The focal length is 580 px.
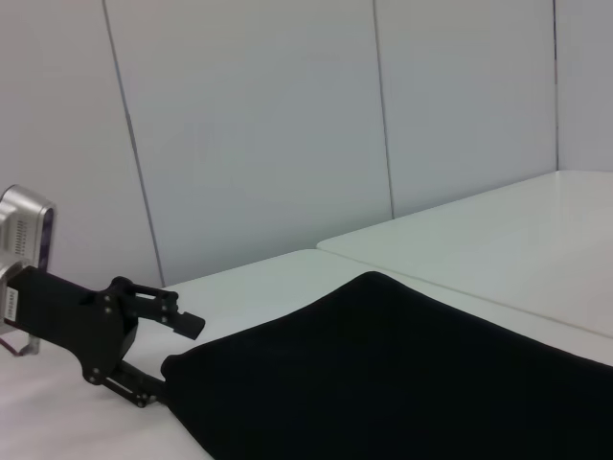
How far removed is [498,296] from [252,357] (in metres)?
0.253

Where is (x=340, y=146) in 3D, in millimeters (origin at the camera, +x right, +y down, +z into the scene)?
(44, -133, 903)

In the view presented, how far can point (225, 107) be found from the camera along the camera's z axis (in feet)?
2.646

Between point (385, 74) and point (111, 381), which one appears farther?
point (385, 74)

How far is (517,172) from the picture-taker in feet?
3.603

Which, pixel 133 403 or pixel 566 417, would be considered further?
pixel 133 403

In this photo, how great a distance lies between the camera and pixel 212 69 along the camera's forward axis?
0.789 meters

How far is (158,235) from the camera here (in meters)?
0.789

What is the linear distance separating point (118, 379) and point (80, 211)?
33.8 centimetres

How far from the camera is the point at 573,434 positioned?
0.360 meters

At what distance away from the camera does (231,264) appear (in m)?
0.846

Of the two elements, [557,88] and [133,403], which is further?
[557,88]

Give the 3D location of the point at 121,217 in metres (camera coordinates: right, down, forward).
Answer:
(-0.250, -0.019, 0.763)

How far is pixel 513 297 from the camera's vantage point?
1.883 ft

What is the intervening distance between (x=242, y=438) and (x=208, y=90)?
1.731 ft

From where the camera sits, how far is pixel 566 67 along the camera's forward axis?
3.539 ft

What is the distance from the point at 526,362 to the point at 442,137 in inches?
24.00

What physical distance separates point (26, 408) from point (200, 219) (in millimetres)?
378

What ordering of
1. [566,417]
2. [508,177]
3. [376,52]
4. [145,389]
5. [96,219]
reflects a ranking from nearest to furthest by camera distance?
[566,417] → [145,389] → [96,219] → [376,52] → [508,177]

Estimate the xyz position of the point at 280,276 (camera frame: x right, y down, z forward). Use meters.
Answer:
(-0.042, 0.058, 0.744)

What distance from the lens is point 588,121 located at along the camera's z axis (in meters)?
1.073

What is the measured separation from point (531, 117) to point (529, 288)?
595mm

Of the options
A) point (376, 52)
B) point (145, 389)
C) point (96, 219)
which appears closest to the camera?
point (145, 389)
